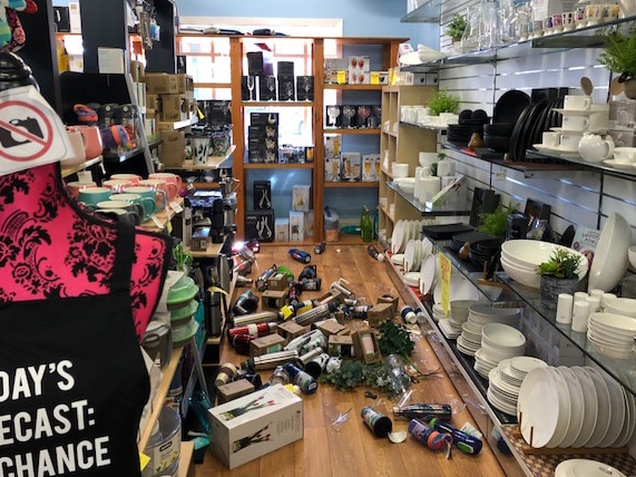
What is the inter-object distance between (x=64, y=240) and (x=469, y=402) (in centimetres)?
256

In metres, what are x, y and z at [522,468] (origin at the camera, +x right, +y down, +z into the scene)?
(0.75, 0.85, 2.31)

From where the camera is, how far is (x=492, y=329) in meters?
3.01

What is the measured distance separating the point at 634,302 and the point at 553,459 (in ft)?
2.33

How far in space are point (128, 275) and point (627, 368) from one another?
4.55ft

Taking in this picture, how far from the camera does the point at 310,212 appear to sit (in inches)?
269

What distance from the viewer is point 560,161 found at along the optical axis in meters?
2.43

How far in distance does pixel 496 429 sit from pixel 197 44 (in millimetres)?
5448

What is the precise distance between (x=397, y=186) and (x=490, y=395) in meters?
2.32

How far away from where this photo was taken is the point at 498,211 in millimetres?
3427

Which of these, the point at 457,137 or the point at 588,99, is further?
the point at 457,137

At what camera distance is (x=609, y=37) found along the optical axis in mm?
2161

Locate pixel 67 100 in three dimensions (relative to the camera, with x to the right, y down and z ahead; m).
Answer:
(-1.14, -0.63, 2.86)

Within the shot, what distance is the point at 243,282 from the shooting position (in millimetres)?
5133

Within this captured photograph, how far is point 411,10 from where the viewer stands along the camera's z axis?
4.98 meters

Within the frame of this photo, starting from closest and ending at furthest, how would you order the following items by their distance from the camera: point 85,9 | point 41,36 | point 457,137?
1. point 41,36
2. point 85,9
3. point 457,137

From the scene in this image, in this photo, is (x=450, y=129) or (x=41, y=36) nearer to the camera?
(x=41, y=36)

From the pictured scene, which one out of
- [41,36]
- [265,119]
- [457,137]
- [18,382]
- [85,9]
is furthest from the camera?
[265,119]

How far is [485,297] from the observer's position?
11.5 feet

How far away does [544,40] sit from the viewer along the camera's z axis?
2.49m

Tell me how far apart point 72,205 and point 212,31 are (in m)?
5.58

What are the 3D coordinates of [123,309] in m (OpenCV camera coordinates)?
(-0.33, 0.12, 1.06)

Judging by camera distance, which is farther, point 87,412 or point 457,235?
point 457,235
